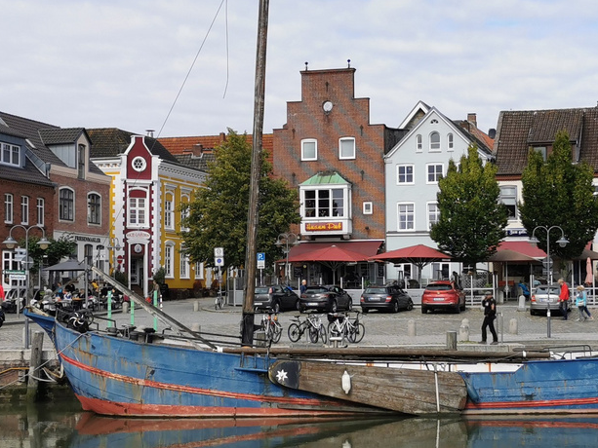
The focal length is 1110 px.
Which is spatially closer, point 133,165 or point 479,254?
point 133,165

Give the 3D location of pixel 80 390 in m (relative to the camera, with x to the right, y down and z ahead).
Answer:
(-4.86, 3.71, 24.77)

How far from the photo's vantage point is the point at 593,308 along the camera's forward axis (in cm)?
4375

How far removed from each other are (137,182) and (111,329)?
6.63 meters

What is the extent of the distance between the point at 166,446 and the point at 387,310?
23.0m

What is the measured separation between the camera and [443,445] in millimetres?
21194

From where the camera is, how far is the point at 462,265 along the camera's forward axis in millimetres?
53324

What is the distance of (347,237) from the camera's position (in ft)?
191

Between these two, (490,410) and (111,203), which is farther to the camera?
(111,203)

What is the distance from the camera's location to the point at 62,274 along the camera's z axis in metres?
49.9

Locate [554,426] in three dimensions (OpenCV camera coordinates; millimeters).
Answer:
(5456, 4321, 23386)

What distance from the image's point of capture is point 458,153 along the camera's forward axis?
57.8 meters

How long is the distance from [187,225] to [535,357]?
29436mm

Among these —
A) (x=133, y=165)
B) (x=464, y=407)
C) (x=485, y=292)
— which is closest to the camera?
(x=133, y=165)

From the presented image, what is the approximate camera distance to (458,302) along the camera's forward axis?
42.2m

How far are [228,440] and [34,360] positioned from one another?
22.9 feet

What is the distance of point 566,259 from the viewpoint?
51.6m

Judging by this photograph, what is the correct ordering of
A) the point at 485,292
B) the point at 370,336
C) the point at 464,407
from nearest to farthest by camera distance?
the point at 464,407 < the point at 370,336 < the point at 485,292

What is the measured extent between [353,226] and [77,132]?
590 inches

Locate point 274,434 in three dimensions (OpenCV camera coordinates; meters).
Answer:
(-0.50, 4.34, 22.68)

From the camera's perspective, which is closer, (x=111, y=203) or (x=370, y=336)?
(x=370, y=336)

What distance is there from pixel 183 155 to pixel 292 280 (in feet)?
63.3

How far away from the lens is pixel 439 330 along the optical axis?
34642 millimetres
